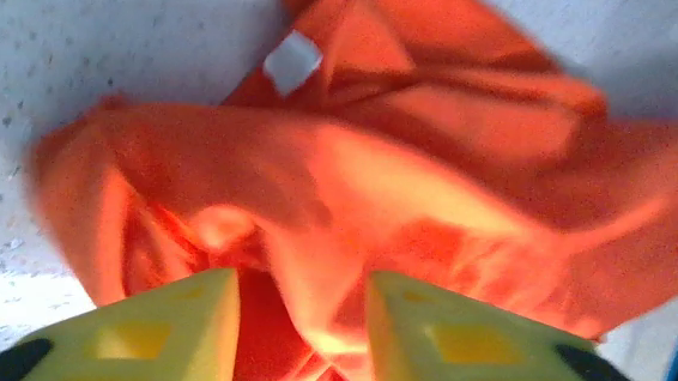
- As pictured, is the cloth near column 436, row 153 to the left or the right of the gripper fingers?
- right
- Taking the cloth near column 436, row 153 as the fixed target, in which direction, right or left, must the small white tag travel within the frame?
- right
- Approaching the small white tag: gripper up or down in frame?
- up
- If the cloth near column 436, row 153 were slid to the small white tag, which way would it move in the image, down or up?
- up
- Advancing 20cm: do the gripper fingertips pass the small white tag? Return a boolean.
- true
